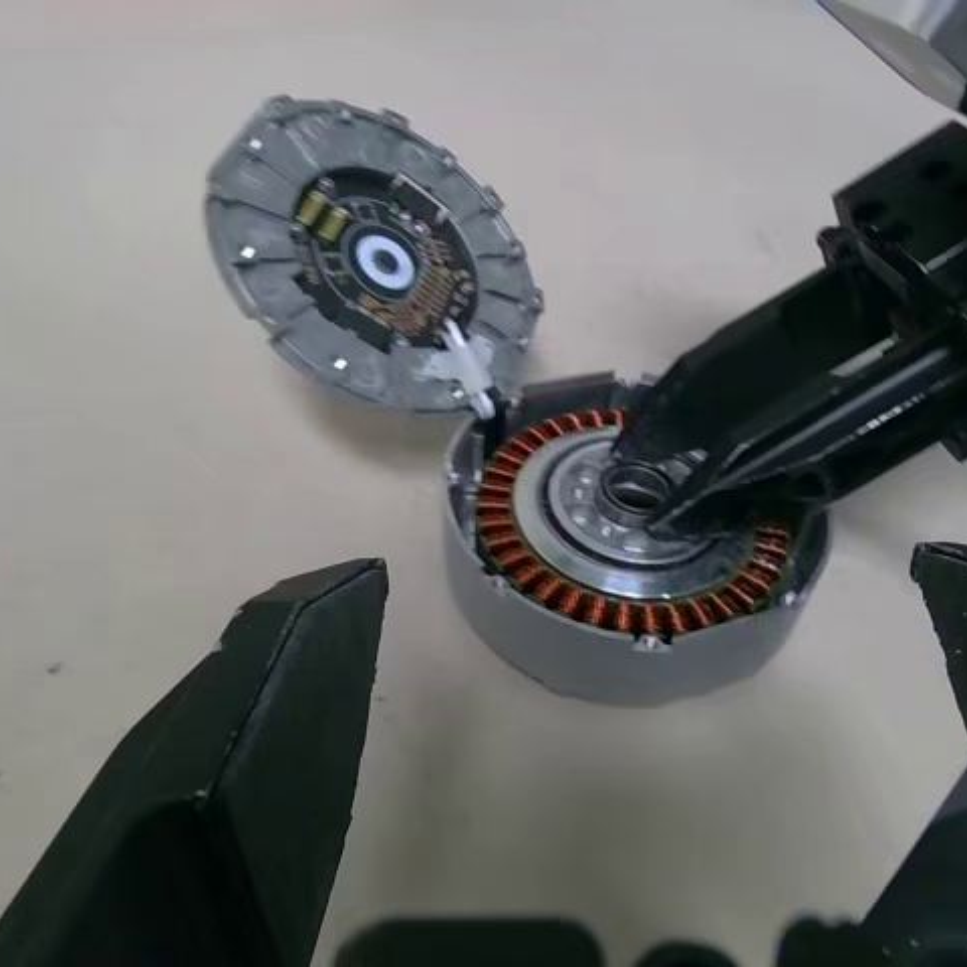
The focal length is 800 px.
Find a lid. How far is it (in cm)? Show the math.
Pixel: (379, 262)
Edges: (231, 143), (514, 377)
Span in the image = sqrt((514 - 231)**2 + (377 - 143)**2) = 367 px
Physical span ~ 8.5 cm
Distance from the camera = focal length * physical span / span in the image = 800 * 8.5 / 367 = 18.5 cm
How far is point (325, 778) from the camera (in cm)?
8.0
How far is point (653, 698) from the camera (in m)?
0.174
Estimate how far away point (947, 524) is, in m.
0.225
